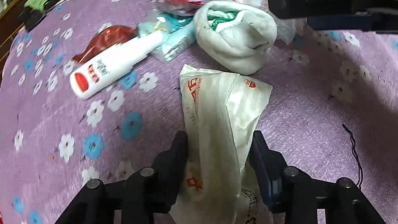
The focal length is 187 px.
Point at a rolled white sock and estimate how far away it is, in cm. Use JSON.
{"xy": [235, 36], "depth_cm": 12.5}
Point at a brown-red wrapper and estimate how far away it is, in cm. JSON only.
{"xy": [107, 36], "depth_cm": 15.5}
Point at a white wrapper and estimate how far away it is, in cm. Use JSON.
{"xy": [220, 125], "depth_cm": 10.1}
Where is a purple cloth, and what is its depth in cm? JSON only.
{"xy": [311, 116], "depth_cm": 13.6}
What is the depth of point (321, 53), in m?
0.17
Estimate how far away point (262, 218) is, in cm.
8.7
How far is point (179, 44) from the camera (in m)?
0.17
